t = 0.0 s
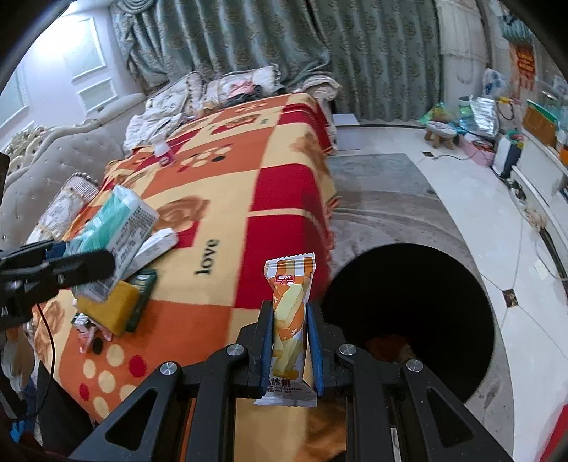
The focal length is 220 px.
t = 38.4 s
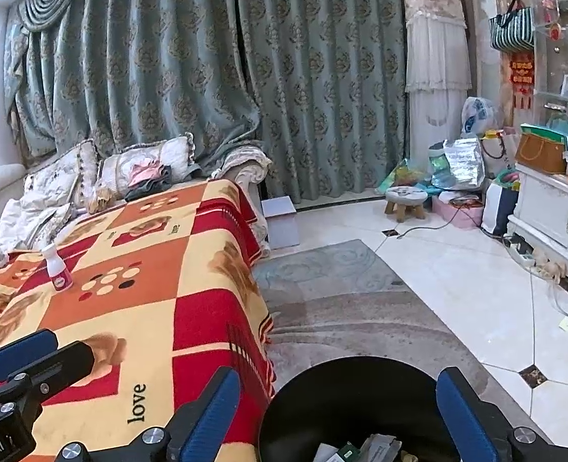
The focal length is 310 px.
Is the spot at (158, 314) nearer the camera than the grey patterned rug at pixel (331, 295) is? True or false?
True.
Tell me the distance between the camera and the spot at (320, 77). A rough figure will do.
84 inches.
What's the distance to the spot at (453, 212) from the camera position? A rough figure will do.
69 inches.
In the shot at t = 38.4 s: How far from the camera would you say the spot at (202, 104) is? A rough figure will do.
77 inches.
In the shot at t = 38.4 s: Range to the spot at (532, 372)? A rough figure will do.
29 inches.
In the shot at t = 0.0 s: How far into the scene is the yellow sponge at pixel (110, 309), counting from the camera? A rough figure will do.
8 inches.
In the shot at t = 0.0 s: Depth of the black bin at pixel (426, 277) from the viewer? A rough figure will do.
10 inches.
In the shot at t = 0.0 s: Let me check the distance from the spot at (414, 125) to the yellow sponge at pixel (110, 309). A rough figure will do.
98 inches.
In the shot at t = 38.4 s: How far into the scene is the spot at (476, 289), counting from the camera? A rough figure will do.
47 inches.
